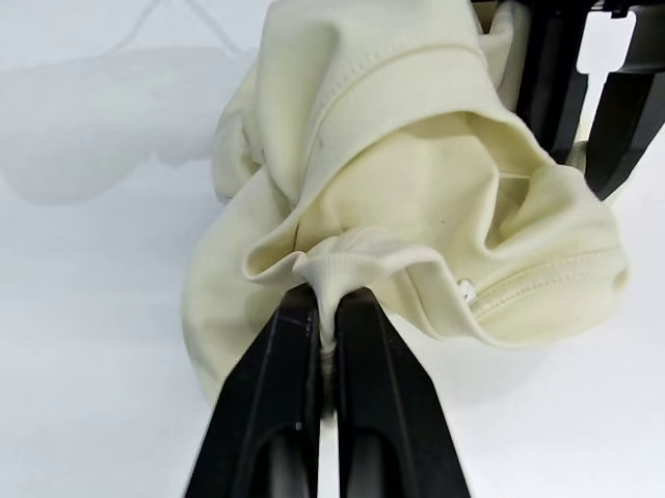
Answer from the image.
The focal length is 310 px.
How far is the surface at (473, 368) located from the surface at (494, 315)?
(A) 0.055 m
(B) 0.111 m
A
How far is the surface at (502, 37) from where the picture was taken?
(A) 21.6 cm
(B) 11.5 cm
B
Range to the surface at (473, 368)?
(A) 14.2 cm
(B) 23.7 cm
A
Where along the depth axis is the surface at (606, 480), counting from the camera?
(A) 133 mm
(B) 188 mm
A
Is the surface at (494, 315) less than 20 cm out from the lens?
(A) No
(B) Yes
B
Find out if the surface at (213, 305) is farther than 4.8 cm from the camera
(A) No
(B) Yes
B
